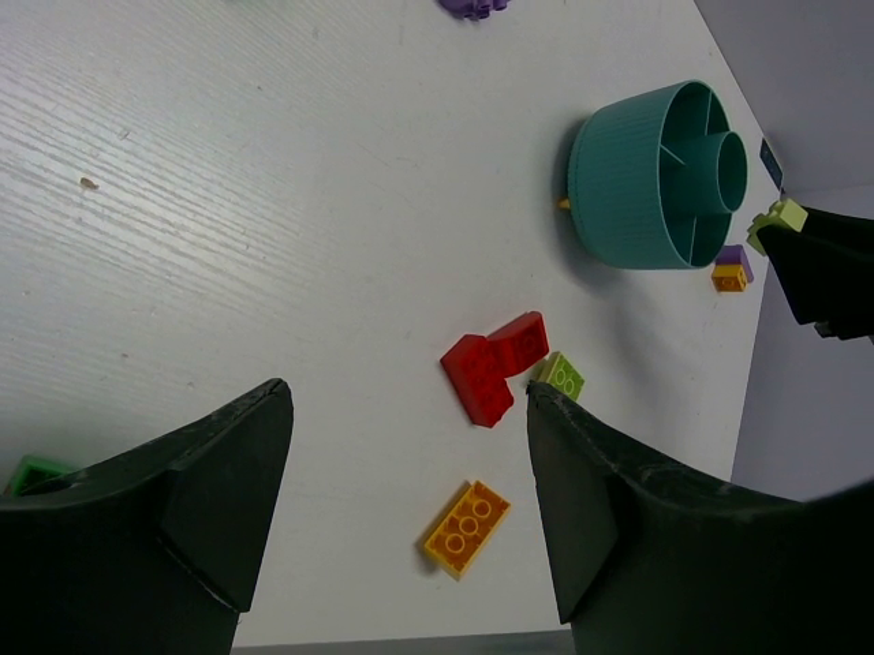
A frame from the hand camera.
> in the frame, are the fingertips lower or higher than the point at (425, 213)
lower
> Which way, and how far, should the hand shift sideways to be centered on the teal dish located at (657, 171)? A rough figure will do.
right: 0.17 m
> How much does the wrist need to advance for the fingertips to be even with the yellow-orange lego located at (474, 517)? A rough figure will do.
0.06 m
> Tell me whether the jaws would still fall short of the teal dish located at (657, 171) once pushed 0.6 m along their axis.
no
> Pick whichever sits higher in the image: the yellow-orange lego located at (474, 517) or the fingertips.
the fingertips
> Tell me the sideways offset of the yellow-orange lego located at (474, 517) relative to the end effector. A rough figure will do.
right: 0.04 m
